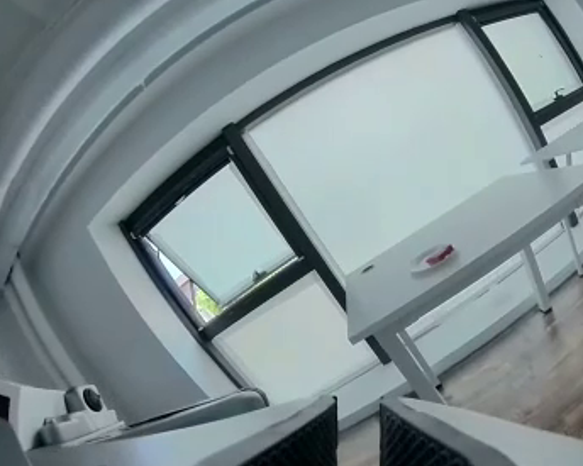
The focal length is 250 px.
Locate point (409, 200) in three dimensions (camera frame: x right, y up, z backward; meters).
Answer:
(0.597, 0.179, -1.227)

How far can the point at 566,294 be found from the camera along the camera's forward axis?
80.1 centimetres

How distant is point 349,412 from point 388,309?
1.007m

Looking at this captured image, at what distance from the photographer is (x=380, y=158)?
1.233 meters

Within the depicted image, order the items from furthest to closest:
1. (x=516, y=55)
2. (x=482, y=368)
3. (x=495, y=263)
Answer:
(x=516, y=55) → (x=482, y=368) → (x=495, y=263)

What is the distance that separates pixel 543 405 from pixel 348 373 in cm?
103.6

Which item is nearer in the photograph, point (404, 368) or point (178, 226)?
point (404, 368)

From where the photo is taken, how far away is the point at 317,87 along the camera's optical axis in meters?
1.242

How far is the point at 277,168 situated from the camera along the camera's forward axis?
1311mm

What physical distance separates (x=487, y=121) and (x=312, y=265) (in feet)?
4.161

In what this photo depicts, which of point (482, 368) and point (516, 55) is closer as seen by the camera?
point (482, 368)

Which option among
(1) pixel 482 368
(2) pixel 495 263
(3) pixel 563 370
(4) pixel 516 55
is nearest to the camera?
(2) pixel 495 263

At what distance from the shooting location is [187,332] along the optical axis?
1374 mm

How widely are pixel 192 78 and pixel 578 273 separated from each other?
6.841ft

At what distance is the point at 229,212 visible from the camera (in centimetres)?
133.8

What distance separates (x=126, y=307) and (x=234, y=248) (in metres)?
0.616

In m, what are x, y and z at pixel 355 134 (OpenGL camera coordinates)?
(0.303, 0.504, -1.243)

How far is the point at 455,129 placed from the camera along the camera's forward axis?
3.807 ft

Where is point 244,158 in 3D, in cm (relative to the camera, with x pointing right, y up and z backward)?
(-22.9, 35.8, -125.5)

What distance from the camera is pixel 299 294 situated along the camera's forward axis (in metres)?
1.332

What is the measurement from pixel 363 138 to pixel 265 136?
1.620ft

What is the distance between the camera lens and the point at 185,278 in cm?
145.9

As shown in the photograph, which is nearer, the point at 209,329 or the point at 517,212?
the point at 517,212
